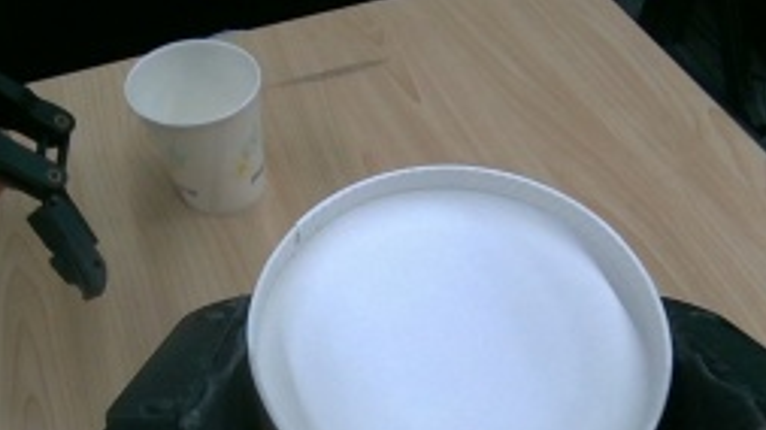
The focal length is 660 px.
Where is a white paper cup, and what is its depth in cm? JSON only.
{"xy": [458, 331], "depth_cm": 8.7}
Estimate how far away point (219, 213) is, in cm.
40.3
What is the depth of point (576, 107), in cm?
45.9
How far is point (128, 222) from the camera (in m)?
0.403
